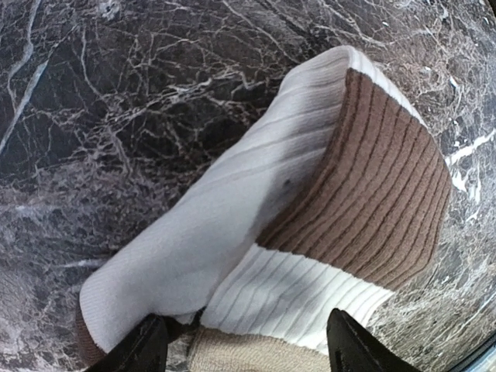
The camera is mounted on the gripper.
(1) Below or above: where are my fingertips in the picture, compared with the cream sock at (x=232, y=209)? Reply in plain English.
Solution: The fingertips appear below the cream sock at (x=232, y=209) in the picture.
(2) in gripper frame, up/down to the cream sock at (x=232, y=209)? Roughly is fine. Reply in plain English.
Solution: Estimate: 2 inches up.
